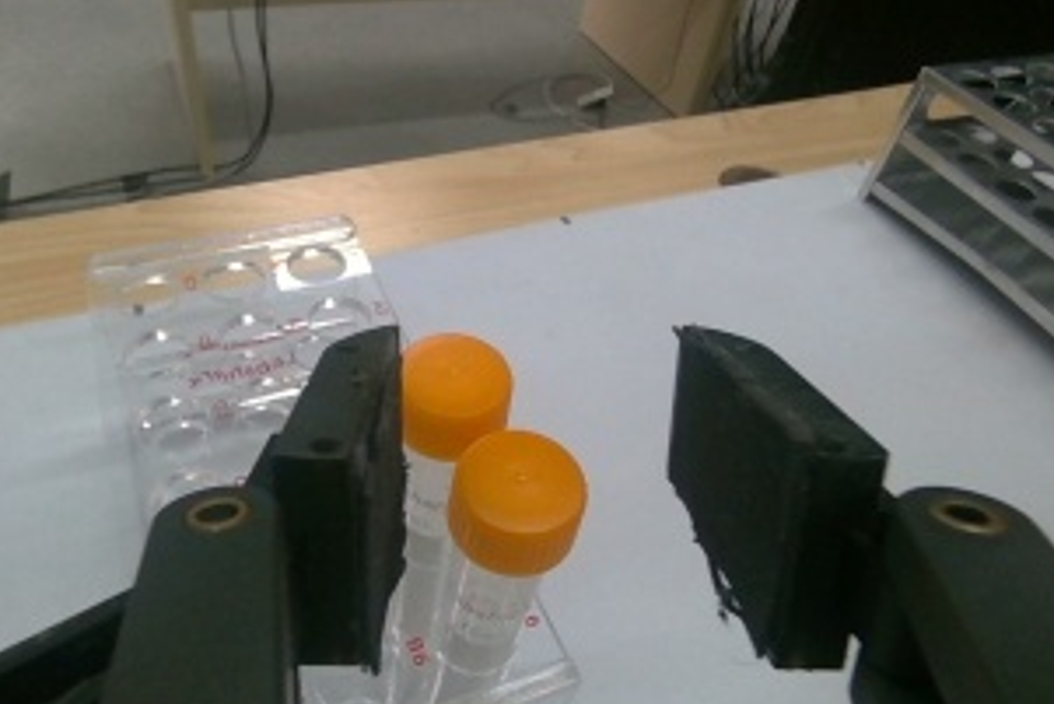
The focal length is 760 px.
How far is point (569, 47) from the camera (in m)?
2.129
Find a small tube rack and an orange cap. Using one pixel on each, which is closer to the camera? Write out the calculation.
Small tube rack: at (1020, 176), depth: about 34.9 cm
Orange cap: at (516, 509), depth: about 11.3 cm
Depths: 11.3 < 34.9
Closer to the camera: orange cap
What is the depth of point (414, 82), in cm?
189.9
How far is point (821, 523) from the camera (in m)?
0.073
